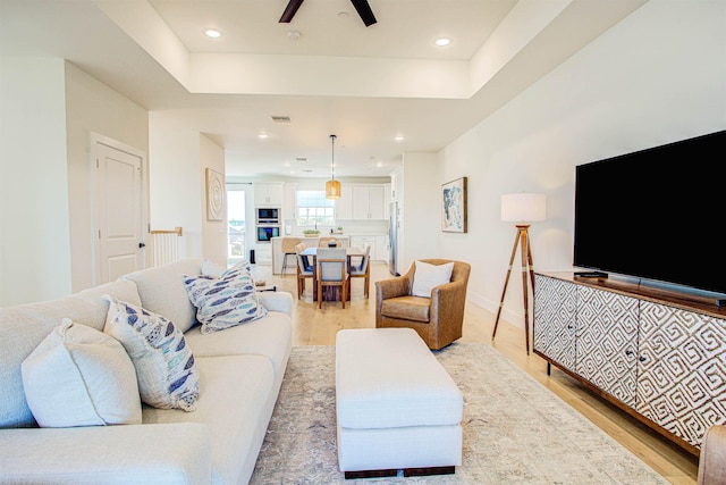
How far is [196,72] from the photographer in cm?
368

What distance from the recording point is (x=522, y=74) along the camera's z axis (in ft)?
10.6

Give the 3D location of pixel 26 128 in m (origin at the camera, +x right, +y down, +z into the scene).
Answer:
(-2.91, -0.98, 2.93)

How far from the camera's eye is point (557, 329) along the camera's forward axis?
8.14ft

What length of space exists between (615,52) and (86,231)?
4.68 m

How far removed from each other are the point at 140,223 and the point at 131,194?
362mm

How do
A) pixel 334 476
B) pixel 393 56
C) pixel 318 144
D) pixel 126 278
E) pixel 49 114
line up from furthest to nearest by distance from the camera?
pixel 318 144 → pixel 393 56 → pixel 49 114 → pixel 126 278 → pixel 334 476

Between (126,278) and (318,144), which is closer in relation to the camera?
(126,278)

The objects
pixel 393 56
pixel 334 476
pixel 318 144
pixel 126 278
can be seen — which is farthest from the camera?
pixel 318 144

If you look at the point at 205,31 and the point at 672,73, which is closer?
the point at 672,73

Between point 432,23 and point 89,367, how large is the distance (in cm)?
348

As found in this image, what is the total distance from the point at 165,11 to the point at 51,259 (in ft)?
7.81

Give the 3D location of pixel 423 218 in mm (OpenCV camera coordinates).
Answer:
(1209, -474, 6762)

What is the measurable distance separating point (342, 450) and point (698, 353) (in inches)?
65.7

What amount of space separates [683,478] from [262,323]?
2.41 metres

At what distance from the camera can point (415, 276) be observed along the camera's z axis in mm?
3518

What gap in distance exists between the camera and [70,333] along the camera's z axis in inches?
42.1

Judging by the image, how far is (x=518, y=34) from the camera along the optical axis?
9.17ft

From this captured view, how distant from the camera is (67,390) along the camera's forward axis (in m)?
0.98

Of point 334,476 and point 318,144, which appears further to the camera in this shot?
point 318,144

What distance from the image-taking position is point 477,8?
9.43 feet

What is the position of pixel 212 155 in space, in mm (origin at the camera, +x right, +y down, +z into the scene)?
(-2608, -1515, 5891)

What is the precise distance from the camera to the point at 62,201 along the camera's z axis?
300cm
